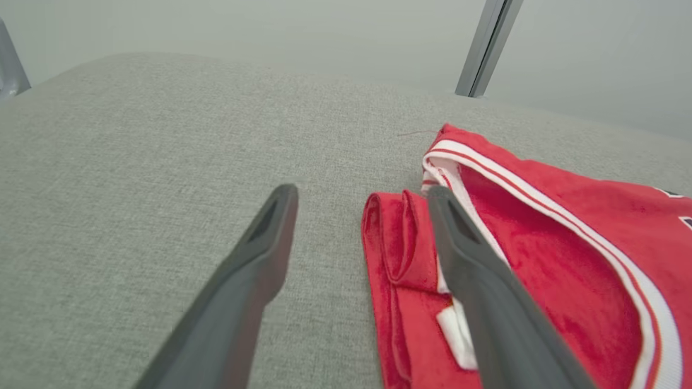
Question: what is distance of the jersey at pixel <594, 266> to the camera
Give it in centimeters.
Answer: 16 cm

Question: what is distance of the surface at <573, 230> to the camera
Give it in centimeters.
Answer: 17 cm

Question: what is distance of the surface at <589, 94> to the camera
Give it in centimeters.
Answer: 64 cm

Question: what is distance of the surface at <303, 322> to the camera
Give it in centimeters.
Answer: 16 cm

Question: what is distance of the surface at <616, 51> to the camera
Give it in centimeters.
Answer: 59 cm

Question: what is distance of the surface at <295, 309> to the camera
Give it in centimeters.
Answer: 17 cm

